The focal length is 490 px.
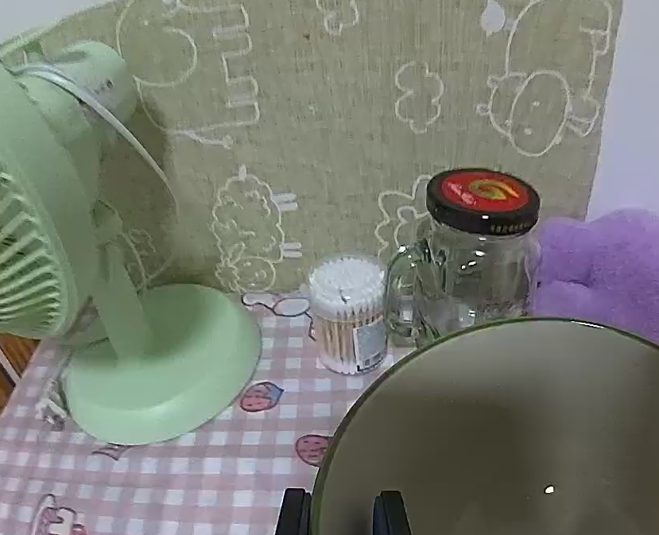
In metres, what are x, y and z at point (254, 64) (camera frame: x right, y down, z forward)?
(-0.055, -0.154, 0.343)

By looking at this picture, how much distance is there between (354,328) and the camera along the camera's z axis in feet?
1.10

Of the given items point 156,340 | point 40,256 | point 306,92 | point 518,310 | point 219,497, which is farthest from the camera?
point 156,340

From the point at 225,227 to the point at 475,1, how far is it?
0.908 feet

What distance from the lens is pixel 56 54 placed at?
26.4cm

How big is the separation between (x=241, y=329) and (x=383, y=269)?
0.419 ft

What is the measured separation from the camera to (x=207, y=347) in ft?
1.22

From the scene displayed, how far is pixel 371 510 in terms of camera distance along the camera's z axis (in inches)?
4.63

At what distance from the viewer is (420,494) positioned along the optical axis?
13.5 cm

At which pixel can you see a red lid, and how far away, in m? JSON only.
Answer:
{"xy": [482, 192], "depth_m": 0.292}

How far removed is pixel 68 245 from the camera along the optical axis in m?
0.20

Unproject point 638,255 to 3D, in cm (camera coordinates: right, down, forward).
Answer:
(23.2, -2.1, 32.0)

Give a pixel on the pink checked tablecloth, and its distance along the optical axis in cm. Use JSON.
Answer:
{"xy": [144, 481], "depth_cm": 29.7}

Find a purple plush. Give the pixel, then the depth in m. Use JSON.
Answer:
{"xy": [652, 282], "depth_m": 0.310}

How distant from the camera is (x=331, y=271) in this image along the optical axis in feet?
1.16

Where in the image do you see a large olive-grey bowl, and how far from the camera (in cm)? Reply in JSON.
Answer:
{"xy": [533, 457], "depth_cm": 14.6}

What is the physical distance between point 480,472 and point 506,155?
0.28 metres

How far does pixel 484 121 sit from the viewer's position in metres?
0.35

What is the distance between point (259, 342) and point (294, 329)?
0.106 ft

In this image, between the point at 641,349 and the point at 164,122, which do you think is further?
the point at 164,122

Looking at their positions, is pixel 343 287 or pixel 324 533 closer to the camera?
pixel 324 533
